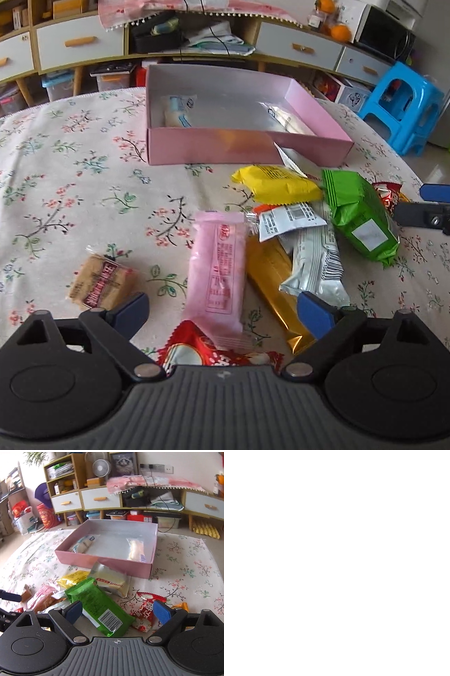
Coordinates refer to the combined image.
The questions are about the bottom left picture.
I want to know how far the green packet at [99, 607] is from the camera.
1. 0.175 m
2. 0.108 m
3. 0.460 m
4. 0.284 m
1. 0.175 m
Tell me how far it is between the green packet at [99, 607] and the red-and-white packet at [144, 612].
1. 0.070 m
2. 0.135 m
1. 0.070 m
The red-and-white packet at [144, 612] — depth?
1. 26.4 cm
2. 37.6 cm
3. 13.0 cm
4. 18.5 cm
4. 18.5 cm
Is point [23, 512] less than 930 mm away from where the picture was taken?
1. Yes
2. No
2. No
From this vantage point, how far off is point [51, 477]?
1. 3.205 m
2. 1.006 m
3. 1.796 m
2. 1.006 m
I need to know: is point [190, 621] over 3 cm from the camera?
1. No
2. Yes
2. Yes
